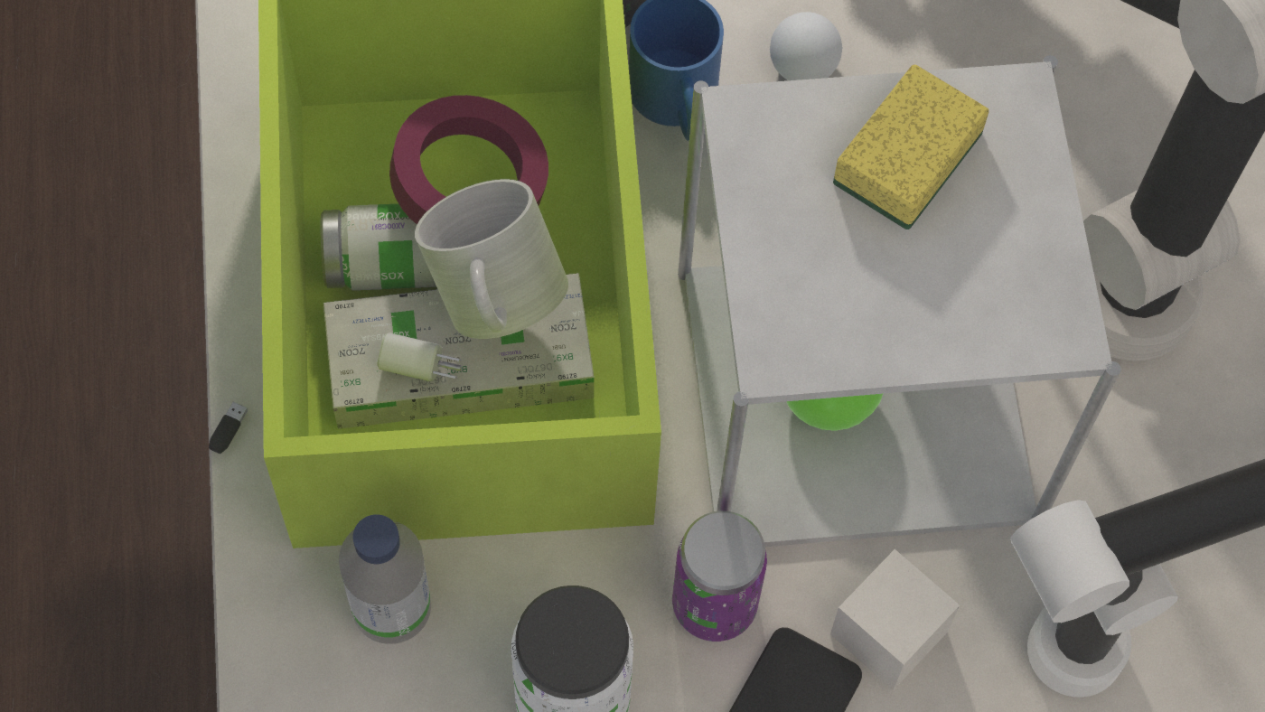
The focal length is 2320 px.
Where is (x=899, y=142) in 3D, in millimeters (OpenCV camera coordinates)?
(169, -135, 1472)

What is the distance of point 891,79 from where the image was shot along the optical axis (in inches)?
60.15

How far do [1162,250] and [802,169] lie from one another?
0.966ft

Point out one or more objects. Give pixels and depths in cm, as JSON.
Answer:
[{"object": "sponge", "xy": [910, 146], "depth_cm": 147.1}, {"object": "mug", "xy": [673, 46], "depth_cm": 184.3}]

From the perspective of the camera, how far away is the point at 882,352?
1.443 m

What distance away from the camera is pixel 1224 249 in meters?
1.648

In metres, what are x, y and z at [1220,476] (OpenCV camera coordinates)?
(0.368, 0.076, 1.456)

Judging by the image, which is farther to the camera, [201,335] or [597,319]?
[201,335]

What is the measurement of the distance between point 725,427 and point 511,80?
330 millimetres

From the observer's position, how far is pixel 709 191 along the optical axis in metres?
1.798

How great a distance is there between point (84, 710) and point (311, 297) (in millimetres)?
717

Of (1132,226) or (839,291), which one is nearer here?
(839,291)

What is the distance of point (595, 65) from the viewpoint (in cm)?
179.9

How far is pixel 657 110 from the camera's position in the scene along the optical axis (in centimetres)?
180.5

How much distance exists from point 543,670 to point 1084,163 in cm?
63.2

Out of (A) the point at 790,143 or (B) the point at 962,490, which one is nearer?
(A) the point at 790,143

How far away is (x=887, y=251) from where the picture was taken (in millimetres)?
1474

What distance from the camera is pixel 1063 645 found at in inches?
63.03
